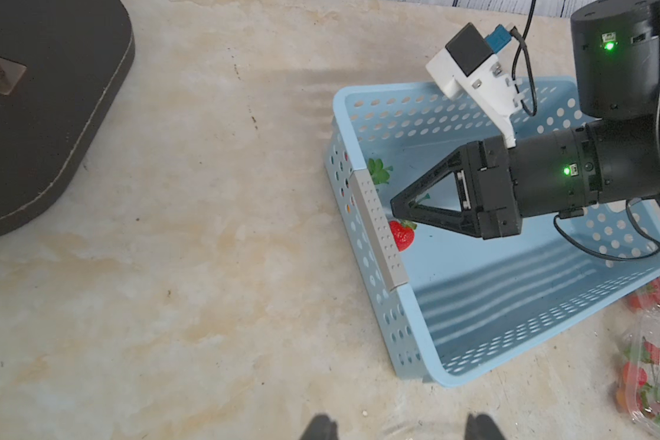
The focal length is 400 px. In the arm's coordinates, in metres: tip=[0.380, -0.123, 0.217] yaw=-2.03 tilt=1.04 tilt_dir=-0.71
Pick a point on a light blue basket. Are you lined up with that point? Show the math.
Light blue basket: pixel (469, 298)
Spot straight below the gripper: (262, 429)
Gap right in the image ≈ 0.165 m
Gap up in the image ≈ 0.096 m
Image right, in the arm's axes = (cos(yaw), sin(yaw)) = (cos(-2.03), sin(-2.03)) = (-0.443, -0.896)
Image up, in the arm's axes = (-sin(yaw), cos(yaw)) = (0.896, -0.443)
Move = gap right × image right + gap up × image up = 0.165 × (-0.443, -0.896) + 0.096 × (0.896, -0.443) = (0.013, -0.190) m
Target = tip + move = (0.380, -0.123) + (0.013, -0.190) = (0.393, -0.313) m
Distance to move = √(0.013² + (-0.190)²) = 0.190 m
Lined up (within 0.02 m)? 0.190 ≥ 0.02, so no
